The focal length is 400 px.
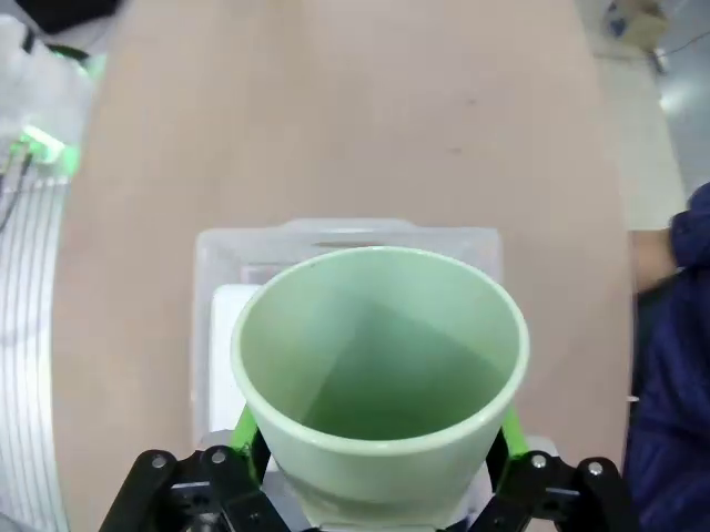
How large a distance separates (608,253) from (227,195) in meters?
0.376

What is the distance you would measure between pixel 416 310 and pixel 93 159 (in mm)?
415

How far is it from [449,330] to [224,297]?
18.5 cm

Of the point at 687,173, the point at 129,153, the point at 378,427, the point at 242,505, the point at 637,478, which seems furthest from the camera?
the point at 687,173

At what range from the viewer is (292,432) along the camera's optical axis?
0.269 feet

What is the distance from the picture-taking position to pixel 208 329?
26.8cm

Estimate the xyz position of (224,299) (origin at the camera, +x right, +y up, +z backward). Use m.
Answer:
(-0.092, -0.018, -0.271)

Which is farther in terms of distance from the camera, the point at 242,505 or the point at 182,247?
the point at 182,247

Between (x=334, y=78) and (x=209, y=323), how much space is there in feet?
0.890

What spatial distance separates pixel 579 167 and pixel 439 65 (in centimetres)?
18.0

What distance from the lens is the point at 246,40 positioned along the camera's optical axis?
1.275 feet

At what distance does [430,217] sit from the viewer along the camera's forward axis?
35.2 centimetres

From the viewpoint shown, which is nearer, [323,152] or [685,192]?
[323,152]

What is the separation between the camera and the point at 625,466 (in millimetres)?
313

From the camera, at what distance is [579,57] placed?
38.2 cm

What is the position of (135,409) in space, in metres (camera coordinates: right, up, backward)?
(-0.209, -0.129, -0.328)

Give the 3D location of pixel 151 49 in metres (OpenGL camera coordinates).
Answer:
(-0.251, 0.276, -0.392)

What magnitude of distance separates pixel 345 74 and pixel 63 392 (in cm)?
44.5

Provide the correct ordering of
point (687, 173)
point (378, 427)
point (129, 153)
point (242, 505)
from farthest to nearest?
point (687, 173) → point (129, 153) → point (378, 427) → point (242, 505)

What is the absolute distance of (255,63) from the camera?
1.255 ft

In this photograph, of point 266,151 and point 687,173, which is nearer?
point 266,151

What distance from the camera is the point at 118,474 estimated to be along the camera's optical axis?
316 millimetres

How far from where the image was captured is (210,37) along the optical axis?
1.285ft
